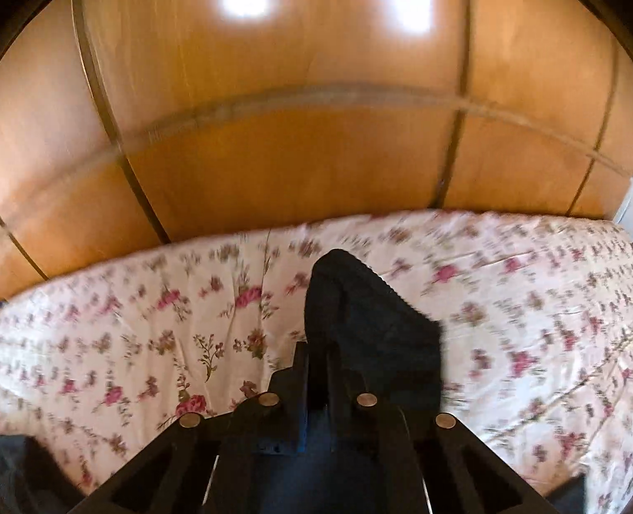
which of the pants @ column 371, row 315 and the bedspread @ column 130, row 324 does the camera see from farther away -> the bedspread
which of the surface at column 131, row 345 and the surface at column 441, row 217 does the camera see from farther away -> the surface at column 441, row 217
which of the surface at column 314, row 319 and the surface at column 246, row 95 does the camera see from farther away -> the surface at column 246, row 95
which of the surface at column 190, row 98 and the surface at column 213, row 242 does the camera see from farther away -> the surface at column 213, row 242
Is the surface at column 460, row 90 at less than 38 cm from the camera? True or false? -> true
